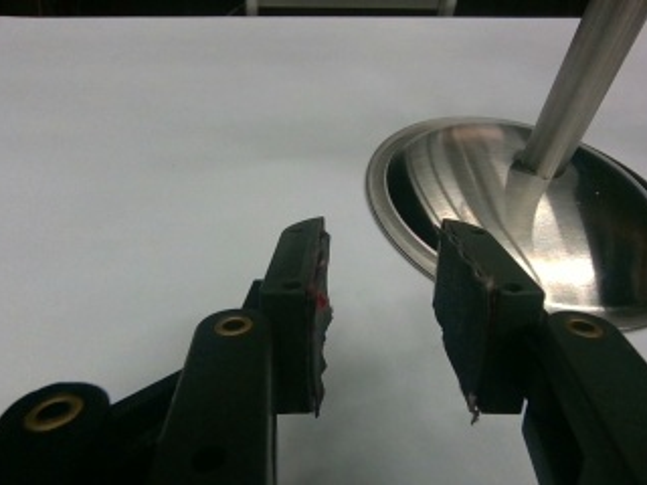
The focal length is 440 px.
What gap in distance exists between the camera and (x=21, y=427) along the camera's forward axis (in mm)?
55

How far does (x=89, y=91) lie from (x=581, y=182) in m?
0.265

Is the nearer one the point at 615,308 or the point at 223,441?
the point at 223,441

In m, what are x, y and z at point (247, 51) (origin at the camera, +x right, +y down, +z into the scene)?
(-0.052, -0.131, 0.302)

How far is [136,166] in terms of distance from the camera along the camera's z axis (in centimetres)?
20.3

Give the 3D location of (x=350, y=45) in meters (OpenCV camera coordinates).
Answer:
(0.021, -0.146, 0.324)

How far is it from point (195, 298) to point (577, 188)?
7.05 inches

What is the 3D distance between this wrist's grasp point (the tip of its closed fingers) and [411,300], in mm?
51

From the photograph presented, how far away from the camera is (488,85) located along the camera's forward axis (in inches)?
11.52

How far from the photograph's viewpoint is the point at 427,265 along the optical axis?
165 millimetres

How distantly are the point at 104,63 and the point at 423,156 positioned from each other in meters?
0.205

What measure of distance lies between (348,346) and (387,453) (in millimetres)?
35

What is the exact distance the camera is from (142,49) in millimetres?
293

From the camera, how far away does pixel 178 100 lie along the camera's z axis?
249 millimetres

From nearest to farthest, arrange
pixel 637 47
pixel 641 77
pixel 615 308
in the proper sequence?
pixel 615 308, pixel 641 77, pixel 637 47

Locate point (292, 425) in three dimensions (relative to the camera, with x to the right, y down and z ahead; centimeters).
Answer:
(-0.9, 5.1, 12.3)

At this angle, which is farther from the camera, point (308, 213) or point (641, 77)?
point (641, 77)

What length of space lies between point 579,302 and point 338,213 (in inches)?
3.90

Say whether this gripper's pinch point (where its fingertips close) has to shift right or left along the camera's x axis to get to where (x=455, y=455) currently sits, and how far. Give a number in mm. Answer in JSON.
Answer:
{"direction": "right", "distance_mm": 22}

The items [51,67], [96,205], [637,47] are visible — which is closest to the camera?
[96,205]

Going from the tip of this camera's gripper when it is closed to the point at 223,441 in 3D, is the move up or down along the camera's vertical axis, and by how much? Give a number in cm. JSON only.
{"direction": "down", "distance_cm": 2.1}

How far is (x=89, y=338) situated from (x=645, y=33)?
0.524 meters

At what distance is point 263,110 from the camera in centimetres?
24.8

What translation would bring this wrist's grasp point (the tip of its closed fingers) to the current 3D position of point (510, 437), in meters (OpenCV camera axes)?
(0.039, 0.053, 0.011)

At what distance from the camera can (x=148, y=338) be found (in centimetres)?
14.0

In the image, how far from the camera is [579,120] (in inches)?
6.51

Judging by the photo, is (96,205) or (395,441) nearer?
(395,441)
